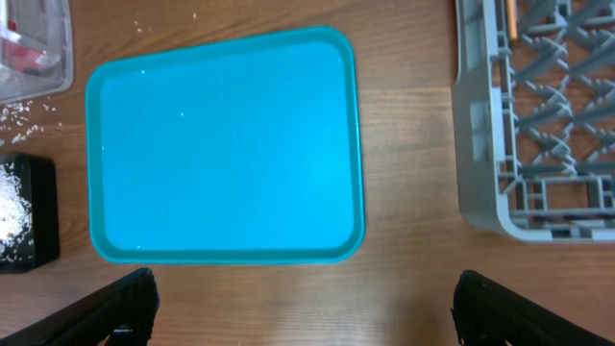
How far forward until the jaws are level with the grey dish rack at (538, 125)?
Answer: Around 27.1 cm to go.
gripper pushed 74 cm where it points... still short of the teal tray at (226, 144)?
Answer: No
Is the teal tray at (226, 144) rightward of where the gripper currently is?
Answer: No
Is the target, the grey dish rack at (538, 125), left or right of where the fingers are?
Answer: Confirmed: right.
